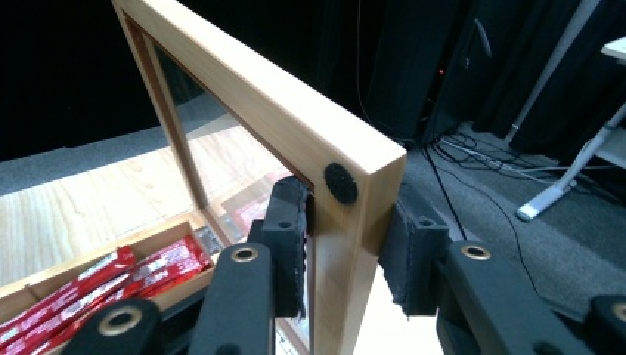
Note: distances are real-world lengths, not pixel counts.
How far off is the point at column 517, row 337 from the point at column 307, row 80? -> 166.1 cm
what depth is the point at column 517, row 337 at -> 4.7 cm
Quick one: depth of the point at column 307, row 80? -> 162.7 cm
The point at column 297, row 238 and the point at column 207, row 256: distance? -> 26.9 cm
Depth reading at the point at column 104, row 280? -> 28.1 cm
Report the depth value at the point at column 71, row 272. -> 28.4 cm
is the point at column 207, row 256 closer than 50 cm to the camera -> Yes
